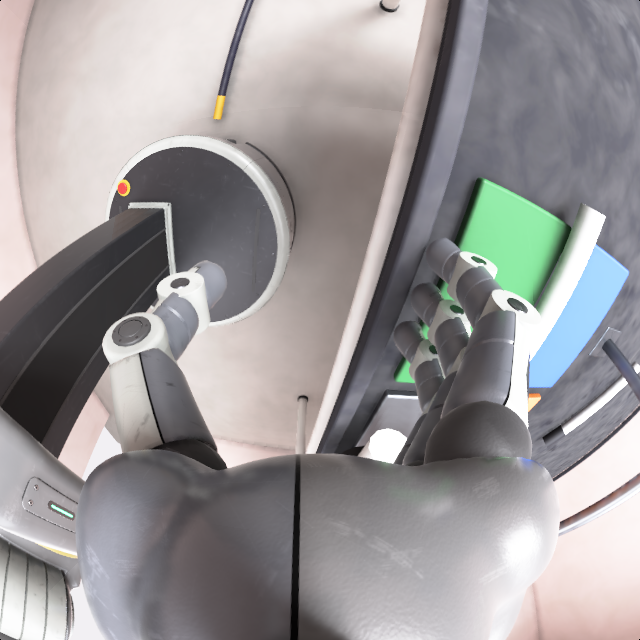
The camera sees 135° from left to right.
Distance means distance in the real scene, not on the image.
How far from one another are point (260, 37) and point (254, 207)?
0.597 m

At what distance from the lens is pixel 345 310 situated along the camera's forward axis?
1119 millimetres

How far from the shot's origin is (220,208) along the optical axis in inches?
23.90

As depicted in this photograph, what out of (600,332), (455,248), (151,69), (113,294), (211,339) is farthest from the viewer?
(211,339)

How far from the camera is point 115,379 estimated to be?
7.4 cm

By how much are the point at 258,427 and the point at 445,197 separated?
1825 millimetres

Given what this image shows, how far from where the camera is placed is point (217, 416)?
1.645 meters

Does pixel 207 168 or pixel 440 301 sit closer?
pixel 440 301

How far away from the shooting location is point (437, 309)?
13.9 centimetres

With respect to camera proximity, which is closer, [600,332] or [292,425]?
[600,332]

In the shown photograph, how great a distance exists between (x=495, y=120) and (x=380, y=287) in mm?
138

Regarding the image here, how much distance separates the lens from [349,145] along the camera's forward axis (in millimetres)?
729

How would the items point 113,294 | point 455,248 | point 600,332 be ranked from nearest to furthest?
point 455,248 → point 600,332 → point 113,294

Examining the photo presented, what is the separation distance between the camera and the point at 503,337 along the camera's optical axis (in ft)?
0.214

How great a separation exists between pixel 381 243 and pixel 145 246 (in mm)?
524

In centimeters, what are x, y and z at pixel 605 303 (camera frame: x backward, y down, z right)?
(-17.6, -1.8, 30.6)

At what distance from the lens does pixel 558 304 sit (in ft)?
0.505

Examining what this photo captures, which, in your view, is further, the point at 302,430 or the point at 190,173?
the point at 302,430

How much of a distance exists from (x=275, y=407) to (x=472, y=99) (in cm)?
162.6

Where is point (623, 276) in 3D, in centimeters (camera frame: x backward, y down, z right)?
(-15.4, -4.6, 32.0)

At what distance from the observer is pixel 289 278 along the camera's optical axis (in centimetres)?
102.8

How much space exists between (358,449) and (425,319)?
0.562ft

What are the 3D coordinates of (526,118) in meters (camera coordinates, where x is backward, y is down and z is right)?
(-0.103, -0.129, 0.132)
